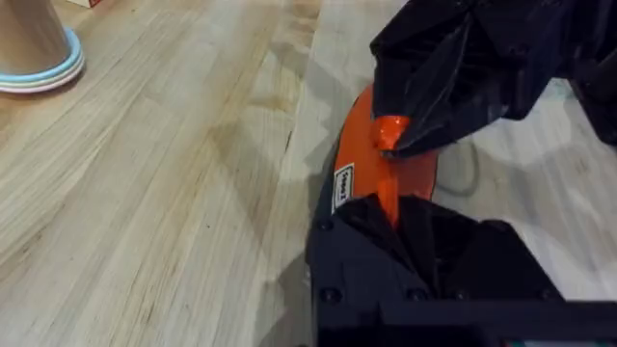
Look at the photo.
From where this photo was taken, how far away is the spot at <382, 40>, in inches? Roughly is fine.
8 inches
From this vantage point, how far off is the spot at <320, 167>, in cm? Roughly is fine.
31 centimetres
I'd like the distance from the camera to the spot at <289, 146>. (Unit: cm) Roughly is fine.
31 centimetres
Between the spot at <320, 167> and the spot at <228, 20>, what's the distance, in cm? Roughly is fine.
22 centimetres
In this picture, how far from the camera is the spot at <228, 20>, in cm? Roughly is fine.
40 centimetres
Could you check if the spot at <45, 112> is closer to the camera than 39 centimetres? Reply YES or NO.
YES
